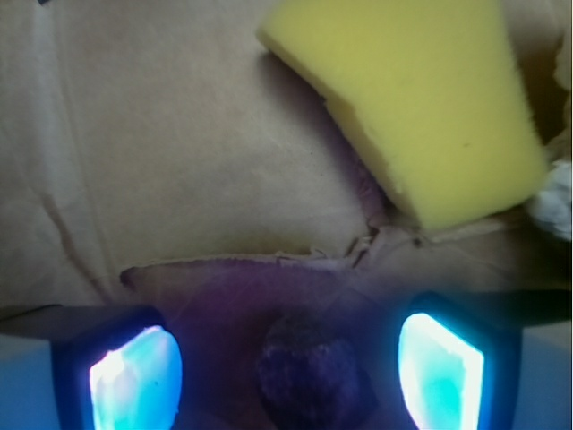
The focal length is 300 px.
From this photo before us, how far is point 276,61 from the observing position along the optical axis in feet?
0.269

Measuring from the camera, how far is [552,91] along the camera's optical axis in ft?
0.241

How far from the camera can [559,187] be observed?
0.051m

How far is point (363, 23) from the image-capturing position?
5.3 cm

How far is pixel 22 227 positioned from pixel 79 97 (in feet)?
0.153

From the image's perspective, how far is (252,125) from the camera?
8.6cm

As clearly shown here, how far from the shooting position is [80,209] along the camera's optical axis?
98 millimetres

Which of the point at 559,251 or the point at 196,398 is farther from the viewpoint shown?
the point at 196,398

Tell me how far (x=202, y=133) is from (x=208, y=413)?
95 mm

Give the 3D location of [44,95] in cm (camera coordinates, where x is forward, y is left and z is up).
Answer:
(9.3, 7.7, 4.2)

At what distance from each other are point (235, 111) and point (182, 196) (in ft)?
0.101

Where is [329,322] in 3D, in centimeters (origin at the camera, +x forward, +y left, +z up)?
(9.0, -1.8, -3.2)

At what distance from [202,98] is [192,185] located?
0.026 m

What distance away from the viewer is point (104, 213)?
0.317 feet

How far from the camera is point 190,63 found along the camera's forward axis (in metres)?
0.085

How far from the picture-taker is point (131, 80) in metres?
0.088

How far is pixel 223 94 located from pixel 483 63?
0.064 metres

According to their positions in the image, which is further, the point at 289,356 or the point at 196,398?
the point at 196,398

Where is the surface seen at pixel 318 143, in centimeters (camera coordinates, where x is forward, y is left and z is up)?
(8.4, -1.3, 2.1)

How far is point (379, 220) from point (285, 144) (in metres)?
0.035
